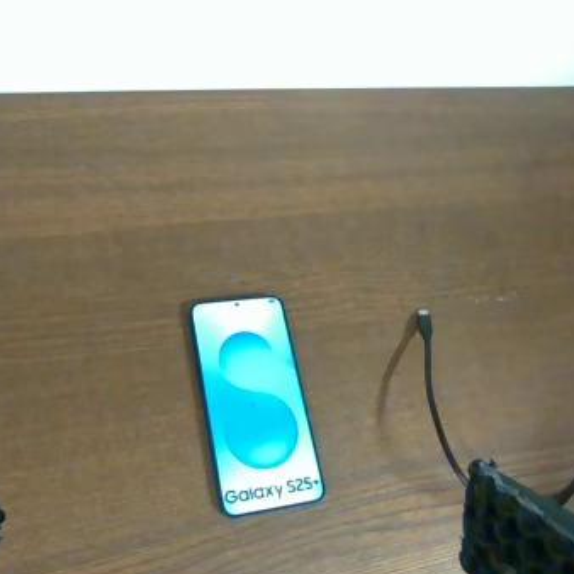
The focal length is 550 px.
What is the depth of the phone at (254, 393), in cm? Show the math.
Real size ≈ 15.6 cm
Edges: (239, 300), (274, 508)
Size in pixels = √((274 − 239)² + (508 − 300)²) = 211 px
Depth = focal length × real size ÷ size in pixels = 550 × 15.6 ÷ 211 = 40.7 cm
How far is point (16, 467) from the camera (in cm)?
36.2
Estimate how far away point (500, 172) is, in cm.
56.7
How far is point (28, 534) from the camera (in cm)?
34.8
